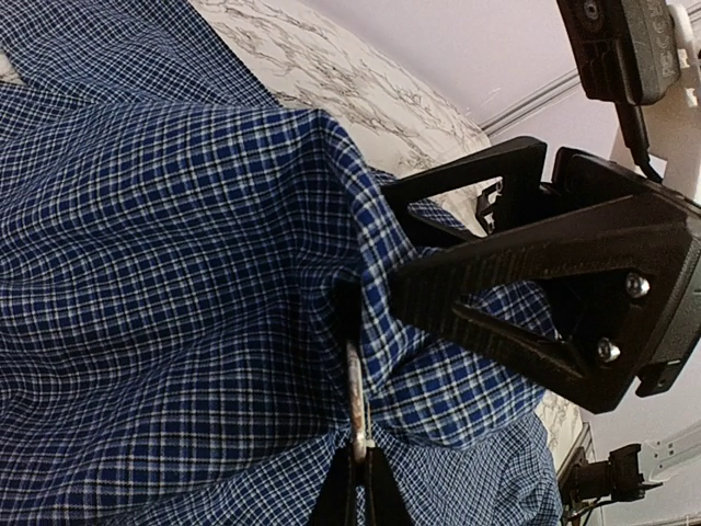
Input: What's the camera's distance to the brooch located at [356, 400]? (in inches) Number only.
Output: 3.5
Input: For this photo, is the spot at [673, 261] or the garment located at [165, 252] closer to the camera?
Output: spot at [673, 261]
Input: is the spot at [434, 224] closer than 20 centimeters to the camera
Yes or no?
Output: Yes.
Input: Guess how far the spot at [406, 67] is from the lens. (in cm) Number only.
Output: 61.3
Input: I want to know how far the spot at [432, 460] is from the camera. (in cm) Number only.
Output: 26.3
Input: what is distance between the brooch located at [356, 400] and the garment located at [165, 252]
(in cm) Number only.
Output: 9.2
